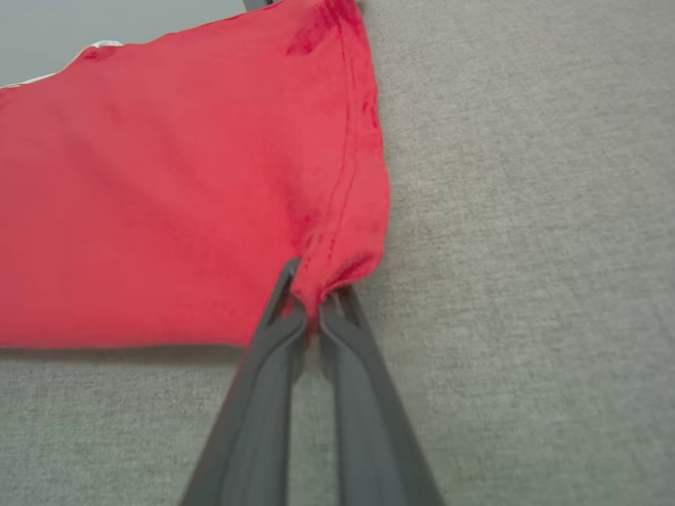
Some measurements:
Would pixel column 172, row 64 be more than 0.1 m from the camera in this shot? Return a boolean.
True
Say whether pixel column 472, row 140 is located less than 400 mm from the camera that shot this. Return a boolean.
True
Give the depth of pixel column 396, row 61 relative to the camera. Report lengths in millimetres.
218 mm
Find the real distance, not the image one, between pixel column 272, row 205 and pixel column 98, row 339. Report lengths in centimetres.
8.9 cm
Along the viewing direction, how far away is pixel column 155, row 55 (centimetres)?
29.1 cm
